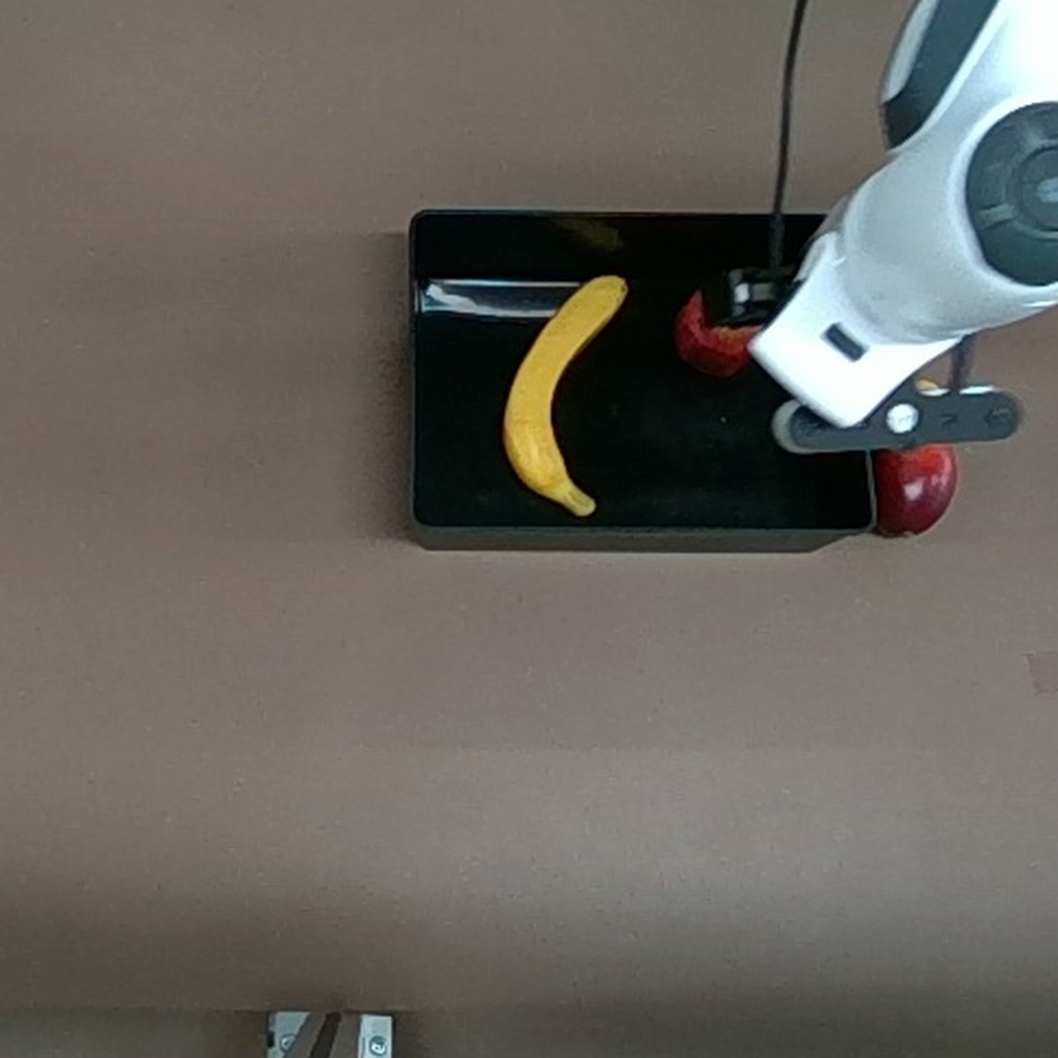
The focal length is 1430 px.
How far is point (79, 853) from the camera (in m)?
1.007
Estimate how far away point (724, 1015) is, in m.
0.969
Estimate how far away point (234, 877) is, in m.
1.003
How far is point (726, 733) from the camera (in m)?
1.031
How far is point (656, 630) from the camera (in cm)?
105.6
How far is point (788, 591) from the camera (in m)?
1.064
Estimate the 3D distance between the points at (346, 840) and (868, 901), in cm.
36.7
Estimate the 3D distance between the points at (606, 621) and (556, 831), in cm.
15.6
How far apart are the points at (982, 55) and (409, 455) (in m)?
0.588
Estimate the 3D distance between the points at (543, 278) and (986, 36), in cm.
57.1
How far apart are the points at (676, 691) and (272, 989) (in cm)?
35.4
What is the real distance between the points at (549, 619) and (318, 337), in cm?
28.4
